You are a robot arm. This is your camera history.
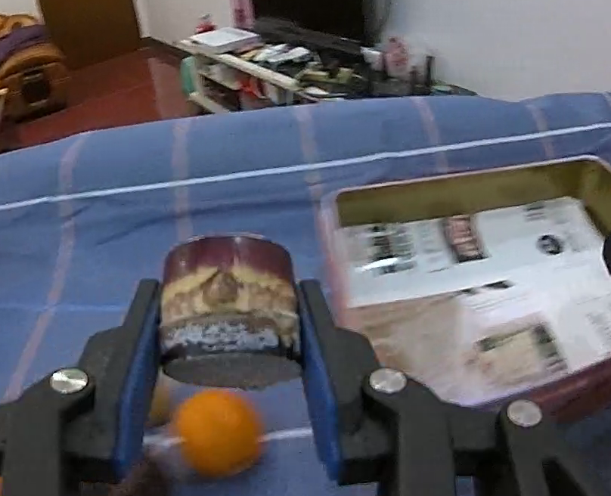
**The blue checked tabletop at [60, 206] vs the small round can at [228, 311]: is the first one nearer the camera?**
no

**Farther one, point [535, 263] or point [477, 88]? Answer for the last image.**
point [477, 88]

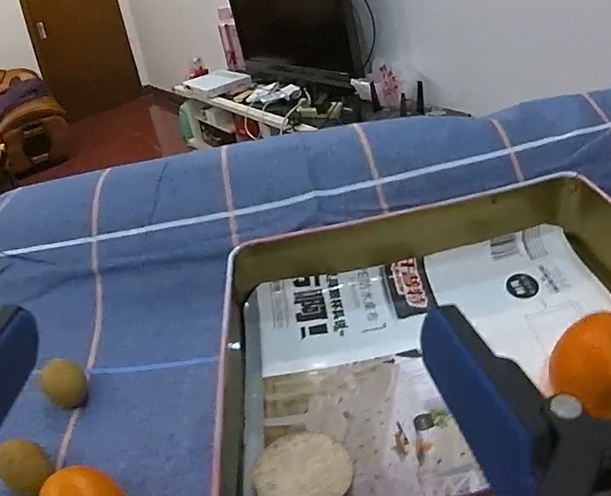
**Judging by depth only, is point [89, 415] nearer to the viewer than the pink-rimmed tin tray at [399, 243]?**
yes

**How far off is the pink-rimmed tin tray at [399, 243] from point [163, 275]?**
0.137 metres

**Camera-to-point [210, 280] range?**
0.265 metres

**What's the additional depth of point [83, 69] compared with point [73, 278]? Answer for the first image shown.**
3.301 metres

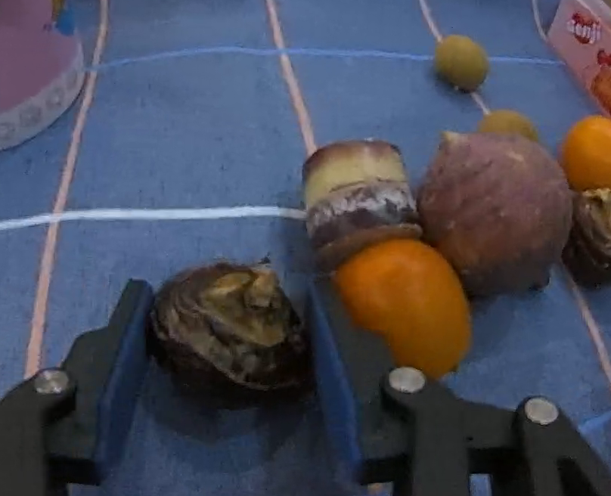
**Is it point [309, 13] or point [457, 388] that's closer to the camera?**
point [457, 388]

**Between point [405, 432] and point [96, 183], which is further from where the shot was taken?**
point [96, 183]

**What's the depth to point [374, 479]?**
0.075 metres

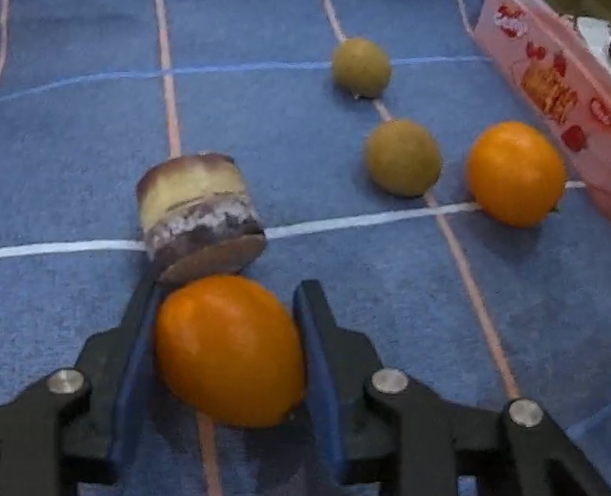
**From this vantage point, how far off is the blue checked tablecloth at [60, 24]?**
0.195 metres

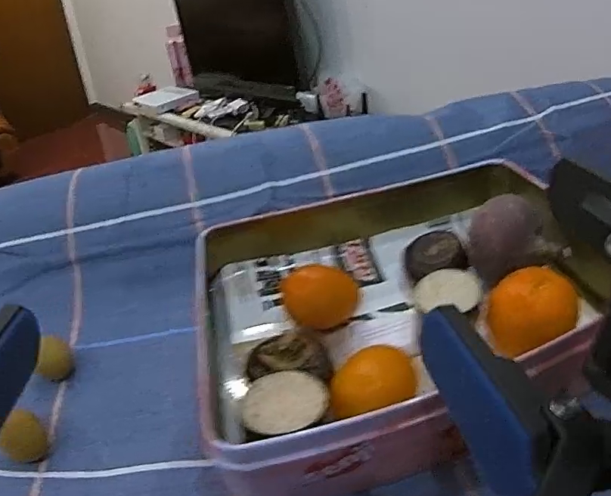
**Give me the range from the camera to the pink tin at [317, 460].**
0.147 metres

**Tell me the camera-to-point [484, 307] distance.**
0.220 metres

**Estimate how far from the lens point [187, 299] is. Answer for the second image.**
0.262 metres

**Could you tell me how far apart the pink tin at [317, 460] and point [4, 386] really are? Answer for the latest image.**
0.103 metres

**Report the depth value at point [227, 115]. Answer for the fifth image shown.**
1.672 metres

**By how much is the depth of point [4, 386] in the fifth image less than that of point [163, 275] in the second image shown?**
0.186 metres

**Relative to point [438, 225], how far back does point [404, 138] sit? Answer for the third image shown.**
0.057 metres

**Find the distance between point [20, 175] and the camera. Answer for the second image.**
2.678 metres

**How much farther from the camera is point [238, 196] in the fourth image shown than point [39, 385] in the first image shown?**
0.051 metres

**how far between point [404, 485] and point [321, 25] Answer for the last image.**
1.598 metres

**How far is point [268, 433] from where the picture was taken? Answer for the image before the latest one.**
0.117 metres

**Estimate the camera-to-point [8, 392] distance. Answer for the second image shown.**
0.081 metres

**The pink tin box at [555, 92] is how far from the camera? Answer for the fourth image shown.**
0.195 metres

